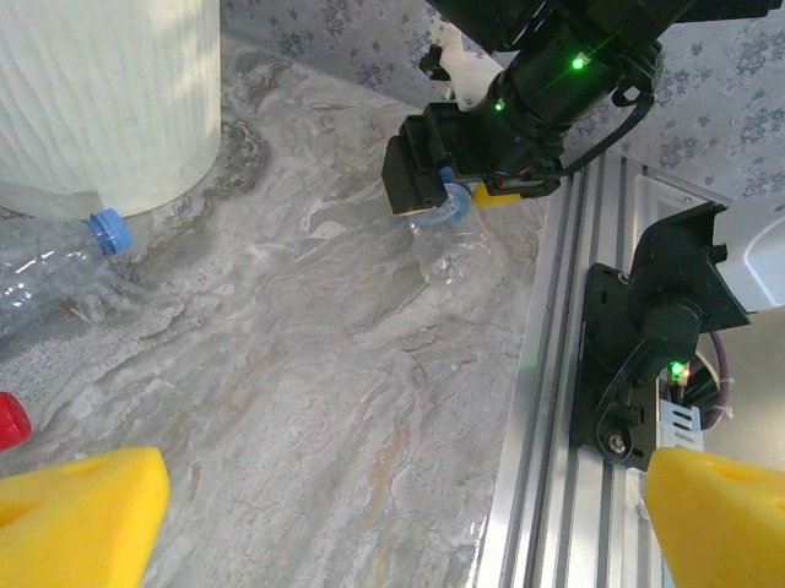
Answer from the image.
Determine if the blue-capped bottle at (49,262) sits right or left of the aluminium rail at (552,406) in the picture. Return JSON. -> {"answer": "left"}
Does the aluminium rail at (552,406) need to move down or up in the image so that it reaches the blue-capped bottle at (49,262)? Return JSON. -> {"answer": "up"}
